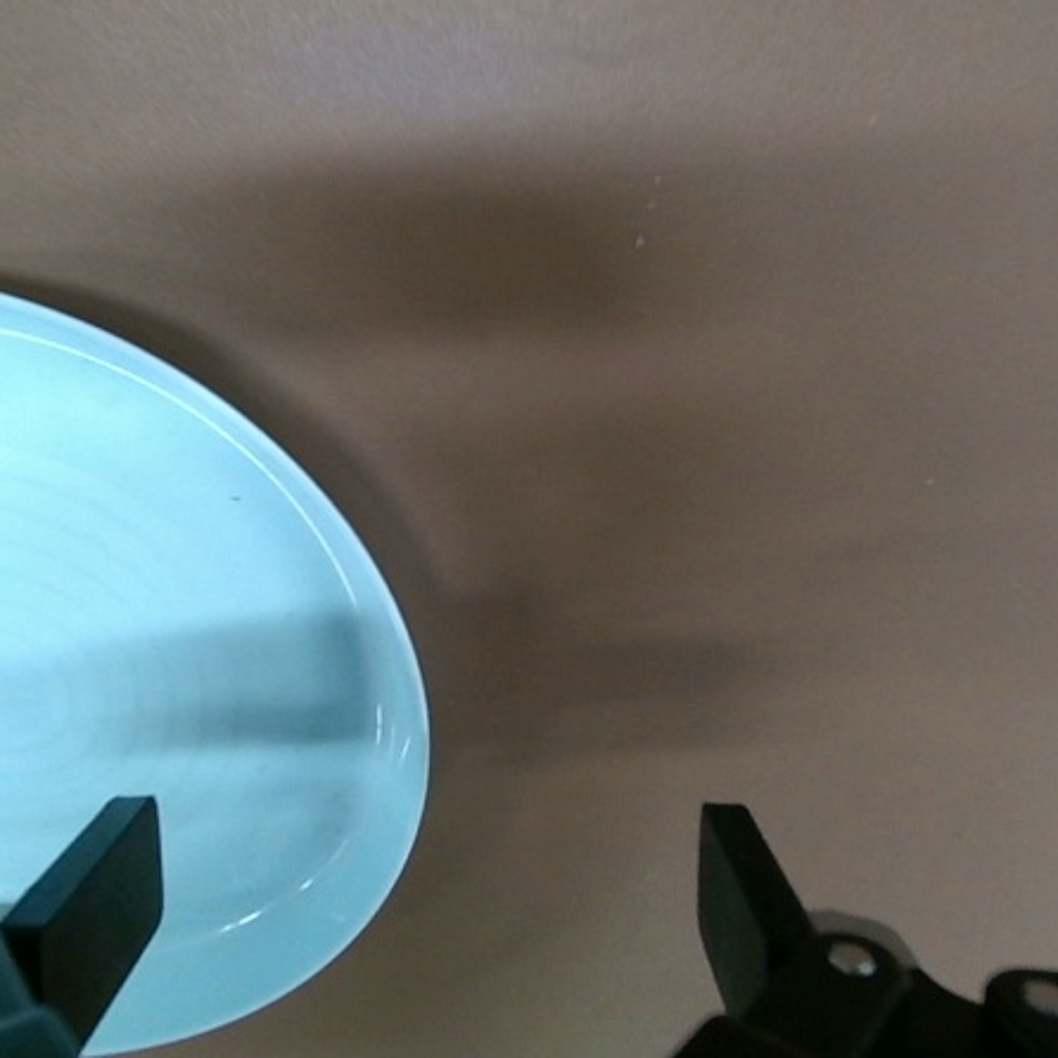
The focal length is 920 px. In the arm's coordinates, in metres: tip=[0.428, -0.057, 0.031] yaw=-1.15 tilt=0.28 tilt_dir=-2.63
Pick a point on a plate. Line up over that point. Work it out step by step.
Plate: at (43, 589)
Spot straight below the gripper: (442, 703)
Error right in the picture ≈ -0.079 m
Error up in the picture ≈ 0.031 m
Picture right, in the arm's axes = (cos(yaw), sin(yaw)) = (cos(-1.15), sin(-1.15)) = (0.408, -0.913)
Picture up, in the arm's axes = (-sin(yaw), cos(yaw)) = (0.913, 0.408)
Move = error right × picture right + error up × picture up = -0.079 × (0.408, -0.913) + 0.031 × (0.913, 0.408) = (-0.004, 0.085) m
Target = tip + move = (0.428, -0.057) + (-0.004, 0.085) = (0.424, 0.028) m
Distance to move = √((-0.004)² + 0.085²) = 0.085 m
Lined up before moving (within 0.02 m)? 0.085 ≥ 0.02, so no
